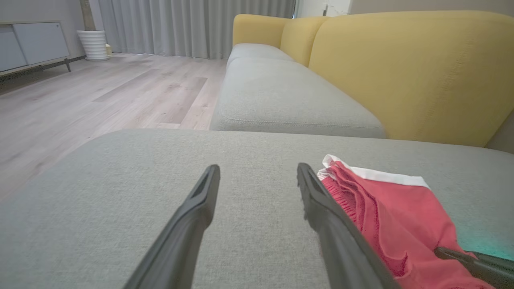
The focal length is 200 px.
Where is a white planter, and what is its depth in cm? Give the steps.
Position in the image: (93, 40)
Edges: (83, 46), (106, 42)
Size in pixels = sqrt((106 - 83)**2 + (46 - 42)**2) = 23 px
Physical size ~ 28.8 cm
Depth = focal length * physical size / size in pixels = 200 * 28.8 / 23 = 250.4 cm
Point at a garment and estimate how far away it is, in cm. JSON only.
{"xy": [402, 231], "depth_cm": 17.4}
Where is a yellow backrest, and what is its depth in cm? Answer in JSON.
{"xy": [420, 63], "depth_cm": 55.2}
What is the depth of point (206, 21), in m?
3.101
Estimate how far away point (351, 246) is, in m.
0.063
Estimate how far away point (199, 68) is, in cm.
258.5
